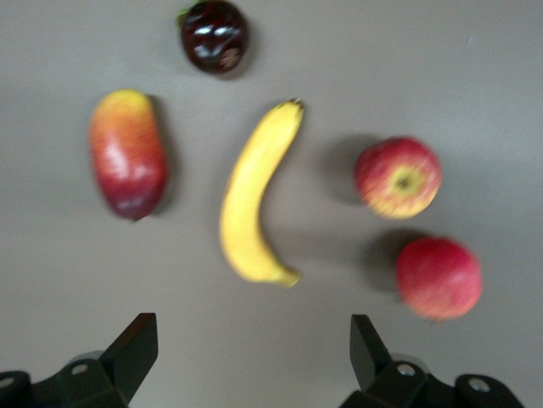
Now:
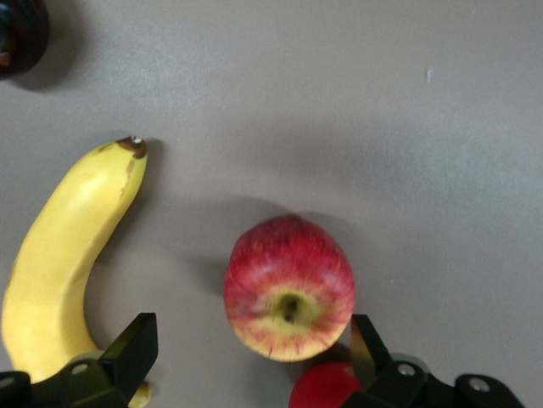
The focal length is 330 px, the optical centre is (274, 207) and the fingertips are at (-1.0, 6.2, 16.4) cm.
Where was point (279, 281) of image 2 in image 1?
[398, 164]
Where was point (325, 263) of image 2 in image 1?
[422, 152]
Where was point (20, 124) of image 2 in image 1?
[222, 101]
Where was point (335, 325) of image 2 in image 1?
[430, 190]
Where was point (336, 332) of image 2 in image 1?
[431, 194]
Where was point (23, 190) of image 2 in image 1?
[229, 138]
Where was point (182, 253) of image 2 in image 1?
[320, 173]
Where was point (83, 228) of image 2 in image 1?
[272, 153]
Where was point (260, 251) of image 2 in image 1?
[383, 150]
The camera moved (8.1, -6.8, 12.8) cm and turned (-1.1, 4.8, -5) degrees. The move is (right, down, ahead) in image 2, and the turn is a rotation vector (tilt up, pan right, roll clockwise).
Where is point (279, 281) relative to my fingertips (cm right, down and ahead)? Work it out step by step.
Same point in image 1: (398, 164)
Lens distortion: small
Corrected for the turn = (398, 164) rotated by (1.1, -4.8, 5) degrees = (371, 168)
Parallax in y = 168 - 281 = -113 px
Pixels from centre = 168 - 207 = -39 px
Depth = (focal length × move down - pixels from centre × move ahead) / parallax = (330 × (-6.8) - (-39) × 12.8) / (-113) = (-2244 - (-499.2)) / (-113) = -1744.8 / (-113) = 15.4 cm
Right of the camera = (x - centre x) × depth / focal length = (279 - 274) × 15.4 / 330 = 0.2 cm
Down from the camera = (y - centre y) × depth / focal length = (281 - 207) × 15.4 / 330 = 3.5 cm
Offset = (right, down, depth) - fingertips = (0.2, 3.5, 15.4) - (-1.0, 6.2, 16.4) = (1.2, -2.7, -1.0) cm
Between the fingers? no
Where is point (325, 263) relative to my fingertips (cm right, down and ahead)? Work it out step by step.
Same point in image 1: (422, 152)
Lens distortion: small
Corrected for the turn = (422, 152) rotated by (1.1, -4.8, 5) degrees = (395, 159)
Parallax in y = 159 - 263 = -104 px
Pixels from centre = 159 - 207 = -48 px
Depth = (focal length × move down - pixels from centre × move ahead) / parallax = (330 × (-6.8) - (-48) × 12.8) / (-104) = (-2244 - (-614.4)) / (-104) = -1629.6 / (-104) = 15.7 cm
Right of the camera = (x - centre x) × depth / focal length = (325 - 274) × 15.7 / 330 = 2.4 cm
Down from the camera = (y - centre y) × depth / focal length = (263 - 207) × 15.7 / 330 = 2.7 cm
Offset = (right, down, depth) - fingertips = (2.4, 2.7, 15.7) - (-1.0, 6.2, 16.4) = (3.4, -3.5, -0.7) cm
Between the fingers? no
